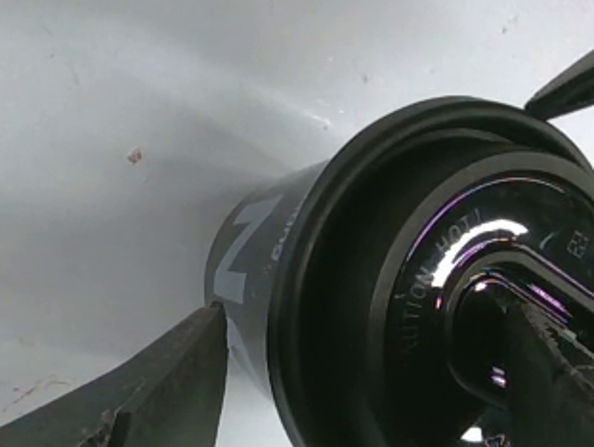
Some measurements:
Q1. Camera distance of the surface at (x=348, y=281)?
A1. I'd estimate 0.136 m.

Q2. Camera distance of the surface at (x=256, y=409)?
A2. I'd estimate 0.234 m.

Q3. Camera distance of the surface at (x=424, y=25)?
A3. I'd estimate 0.258 m.

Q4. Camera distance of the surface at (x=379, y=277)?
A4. I'd estimate 0.131 m.

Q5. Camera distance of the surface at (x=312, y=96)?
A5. I'd estimate 0.241 m.

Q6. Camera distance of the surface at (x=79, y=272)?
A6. I'd estimate 0.212 m.

